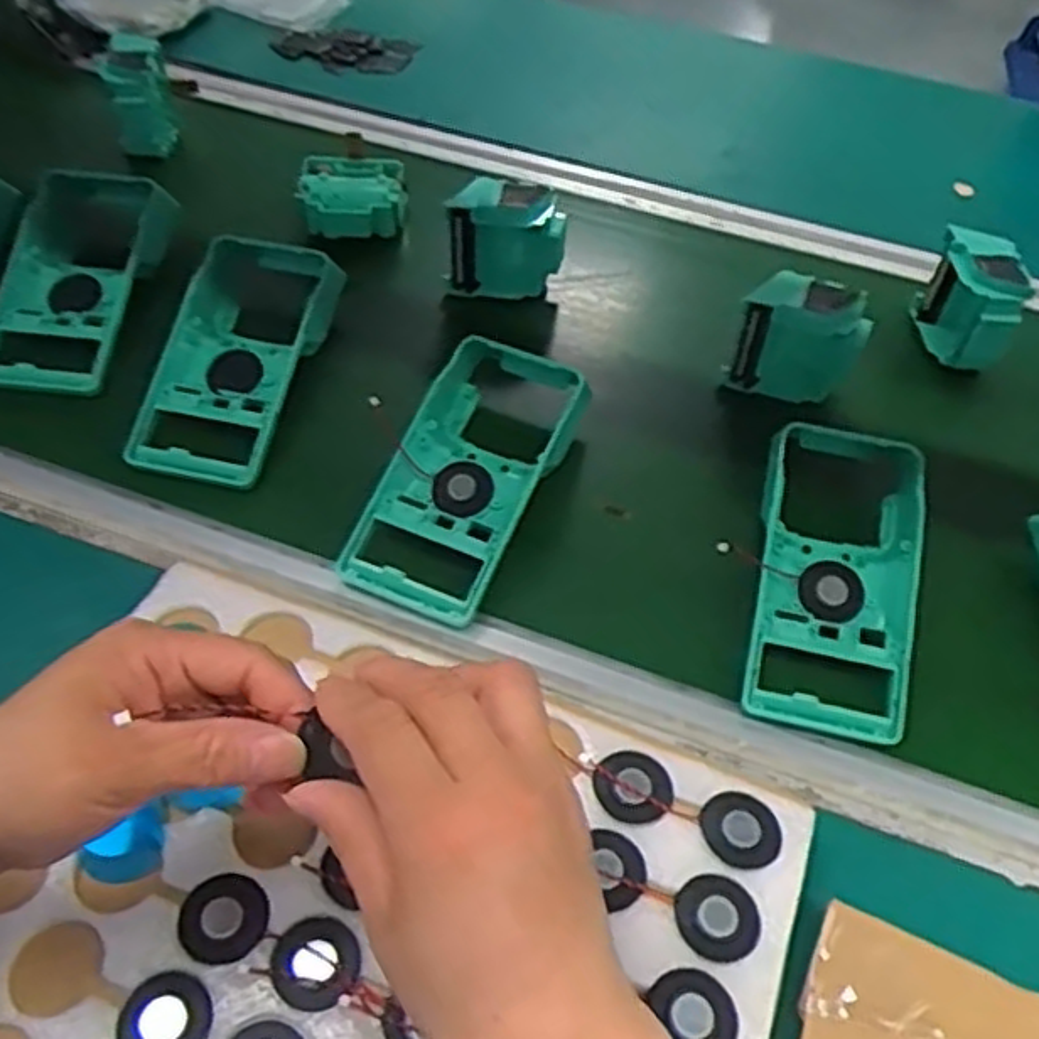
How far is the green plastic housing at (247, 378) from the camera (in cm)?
60.7
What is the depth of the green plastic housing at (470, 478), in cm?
56.5
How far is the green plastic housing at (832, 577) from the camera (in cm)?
52.9
